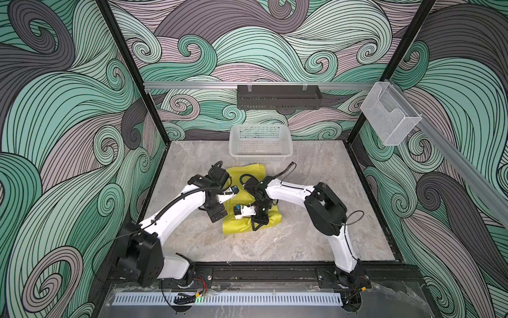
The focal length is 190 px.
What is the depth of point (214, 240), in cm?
84.8
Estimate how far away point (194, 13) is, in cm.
76.1
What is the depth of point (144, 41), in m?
0.83
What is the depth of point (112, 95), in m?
0.78
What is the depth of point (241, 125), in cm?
118.9
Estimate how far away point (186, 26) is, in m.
0.79
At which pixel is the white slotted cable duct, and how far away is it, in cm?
(119, 299), 71.0 cm
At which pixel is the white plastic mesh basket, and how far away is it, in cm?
(271, 142), 121.5 cm
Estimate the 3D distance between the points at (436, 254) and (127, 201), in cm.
126.6
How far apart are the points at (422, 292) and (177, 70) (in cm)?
137.9
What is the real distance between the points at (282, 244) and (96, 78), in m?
0.98
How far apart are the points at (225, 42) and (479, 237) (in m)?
1.11
